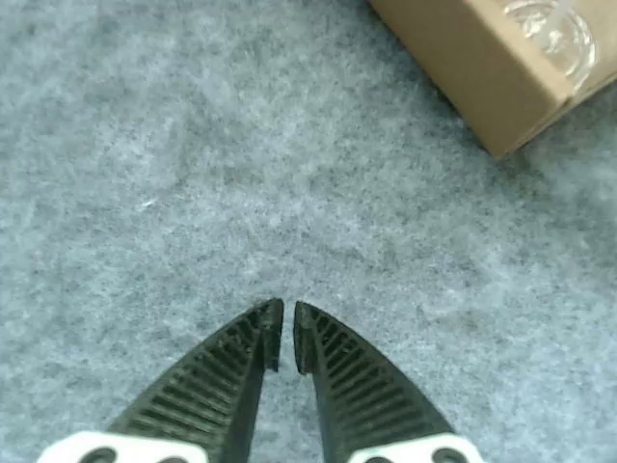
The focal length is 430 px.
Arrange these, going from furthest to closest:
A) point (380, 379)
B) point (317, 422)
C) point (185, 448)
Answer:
1. point (317, 422)
2. point (380, 379)
3. point (185, 448)

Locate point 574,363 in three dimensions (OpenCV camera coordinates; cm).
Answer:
(7.7, 4.0, 13.3)

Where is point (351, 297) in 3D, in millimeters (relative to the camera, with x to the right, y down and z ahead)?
(10, 21, 137)

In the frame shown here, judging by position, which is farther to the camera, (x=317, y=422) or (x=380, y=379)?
(x=317, y=422)

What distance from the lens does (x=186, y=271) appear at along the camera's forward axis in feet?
0.460

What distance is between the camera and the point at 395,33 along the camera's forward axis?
0.144 meters

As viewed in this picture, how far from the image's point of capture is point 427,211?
0.460 ft

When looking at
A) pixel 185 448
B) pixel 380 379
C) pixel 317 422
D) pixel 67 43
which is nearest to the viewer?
pixel 185 448

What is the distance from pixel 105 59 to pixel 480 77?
0.404 feet

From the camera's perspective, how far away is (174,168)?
14.5 cm

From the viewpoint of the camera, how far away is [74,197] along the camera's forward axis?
14.5 cm

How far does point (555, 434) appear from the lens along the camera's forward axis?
130mm

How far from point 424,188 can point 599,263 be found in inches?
2.31

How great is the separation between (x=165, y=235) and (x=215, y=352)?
0.055 meters

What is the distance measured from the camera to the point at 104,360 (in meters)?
0.137

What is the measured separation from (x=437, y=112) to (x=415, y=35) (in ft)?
0.083

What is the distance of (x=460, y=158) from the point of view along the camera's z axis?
14.2cm

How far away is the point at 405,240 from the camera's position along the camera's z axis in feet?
0.457

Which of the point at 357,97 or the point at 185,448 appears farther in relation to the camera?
the point at 357,97

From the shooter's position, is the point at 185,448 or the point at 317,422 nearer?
the point at 185,448

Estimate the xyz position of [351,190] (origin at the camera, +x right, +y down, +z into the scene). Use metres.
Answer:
(0.010, -0.014, 0.142)

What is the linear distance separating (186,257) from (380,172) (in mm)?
69

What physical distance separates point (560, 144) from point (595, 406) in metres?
0.082
